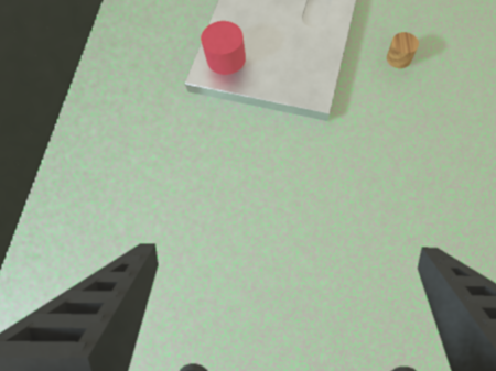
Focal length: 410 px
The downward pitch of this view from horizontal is 69 deg.
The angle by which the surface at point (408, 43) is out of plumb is 90 deg.
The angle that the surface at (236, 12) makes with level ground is 0 deg.
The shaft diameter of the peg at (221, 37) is 40 millimetres.
